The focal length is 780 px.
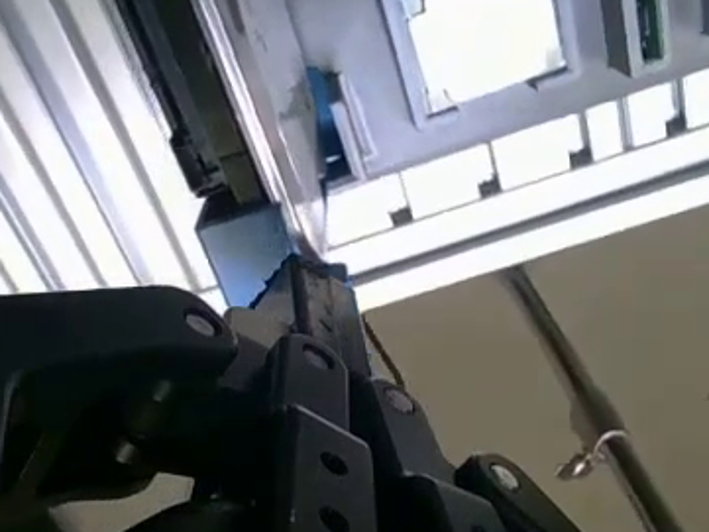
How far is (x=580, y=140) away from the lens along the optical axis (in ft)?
1.11

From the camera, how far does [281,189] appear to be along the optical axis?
0.17m

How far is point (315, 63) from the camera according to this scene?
0.30 metres

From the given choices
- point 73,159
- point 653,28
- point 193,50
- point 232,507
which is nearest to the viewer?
point 232,507

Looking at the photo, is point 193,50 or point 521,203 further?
point 521,203

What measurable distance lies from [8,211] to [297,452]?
0.29m

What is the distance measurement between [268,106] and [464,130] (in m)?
0.15

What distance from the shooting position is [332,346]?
0.441ft

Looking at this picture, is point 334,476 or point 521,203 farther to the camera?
point 521,203

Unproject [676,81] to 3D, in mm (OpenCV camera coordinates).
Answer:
(127, -73, 328)

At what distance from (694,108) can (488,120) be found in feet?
0.29

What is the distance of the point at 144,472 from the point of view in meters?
0.10

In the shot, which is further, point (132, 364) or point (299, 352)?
point (299, 352)

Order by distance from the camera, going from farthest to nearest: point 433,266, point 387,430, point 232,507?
point 433,266 > point 387,430 > point 232,507

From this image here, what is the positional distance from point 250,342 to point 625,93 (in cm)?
24.3

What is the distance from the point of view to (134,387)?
10.1 cm

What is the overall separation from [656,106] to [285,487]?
293mm

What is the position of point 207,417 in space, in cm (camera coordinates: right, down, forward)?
(-2.1, 2.1, 10.7)

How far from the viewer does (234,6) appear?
0.570 ft

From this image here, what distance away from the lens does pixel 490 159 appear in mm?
340

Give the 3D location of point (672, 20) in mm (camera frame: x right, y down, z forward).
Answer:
(116, -89, 304)

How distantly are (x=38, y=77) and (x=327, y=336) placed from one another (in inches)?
8.92

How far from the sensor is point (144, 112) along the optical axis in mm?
318
